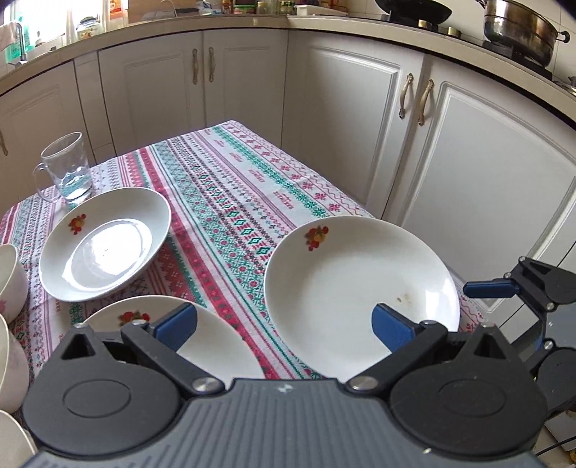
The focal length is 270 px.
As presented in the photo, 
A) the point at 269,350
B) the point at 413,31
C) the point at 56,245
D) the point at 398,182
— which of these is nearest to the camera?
the point at 269,350

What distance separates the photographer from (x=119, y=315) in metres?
0.193

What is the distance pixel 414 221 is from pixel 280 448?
35.20 inches

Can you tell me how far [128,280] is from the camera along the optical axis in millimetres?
215

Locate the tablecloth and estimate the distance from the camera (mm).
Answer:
[230,202], 346 mm

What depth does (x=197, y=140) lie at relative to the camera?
0.480m

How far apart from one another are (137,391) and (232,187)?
339 mm

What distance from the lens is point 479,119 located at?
0.491 metres

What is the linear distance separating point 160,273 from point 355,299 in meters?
0.199

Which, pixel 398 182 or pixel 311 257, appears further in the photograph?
pixel 398 182

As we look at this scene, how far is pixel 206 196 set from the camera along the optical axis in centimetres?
35.5

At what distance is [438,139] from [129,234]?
2.492ft

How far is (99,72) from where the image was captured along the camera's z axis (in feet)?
1.923

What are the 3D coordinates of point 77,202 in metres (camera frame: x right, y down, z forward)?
(-0.341, -0.066, 0.338)

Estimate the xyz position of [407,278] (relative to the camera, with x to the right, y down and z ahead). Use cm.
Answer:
(12.7, 3.8, 25.7)

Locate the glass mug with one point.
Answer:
[67,167]

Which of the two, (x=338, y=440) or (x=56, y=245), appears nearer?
(x=338, y=440)

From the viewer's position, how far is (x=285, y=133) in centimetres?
120.9

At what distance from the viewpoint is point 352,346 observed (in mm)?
211
